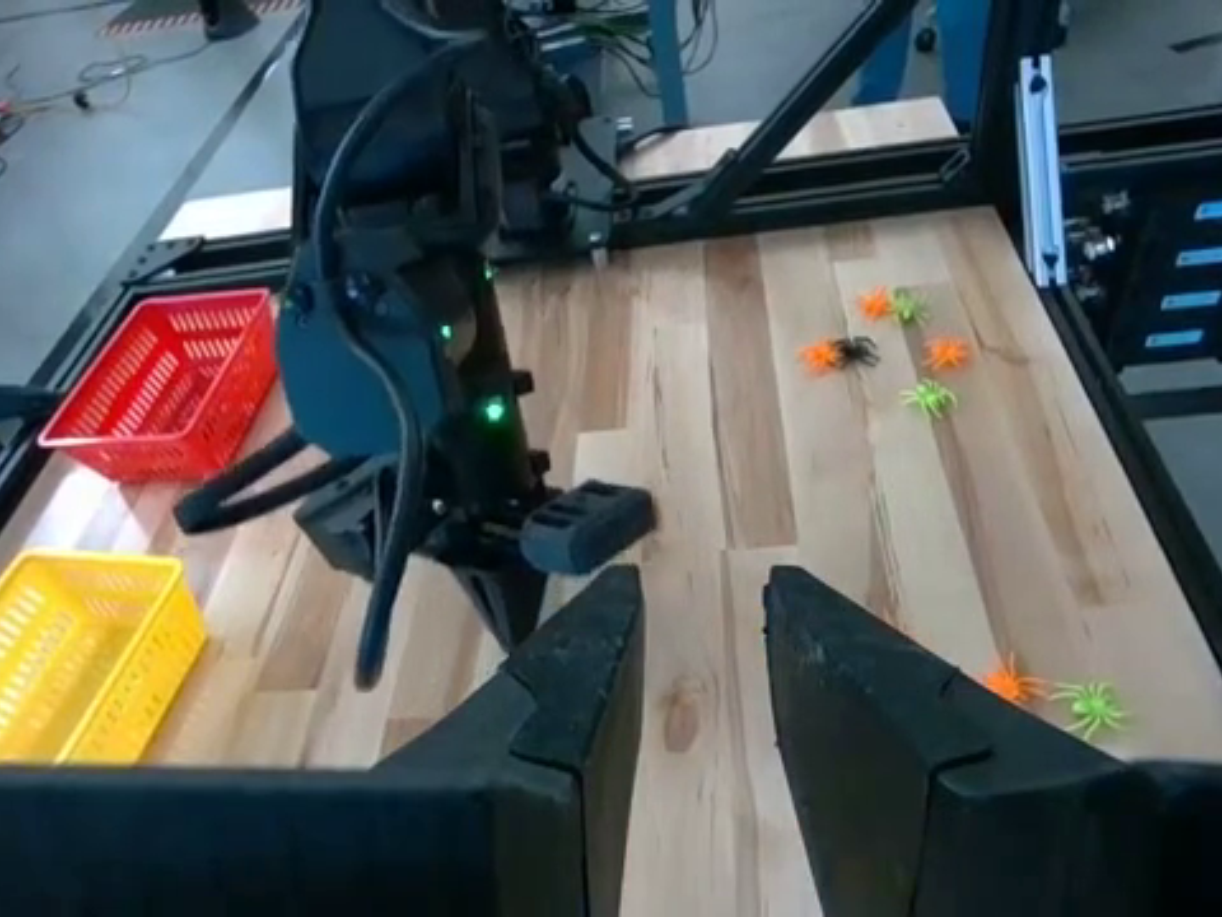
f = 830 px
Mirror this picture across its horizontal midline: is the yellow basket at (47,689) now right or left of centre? left
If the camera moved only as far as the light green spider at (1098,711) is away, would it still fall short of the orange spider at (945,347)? yes
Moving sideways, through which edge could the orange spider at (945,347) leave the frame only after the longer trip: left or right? left
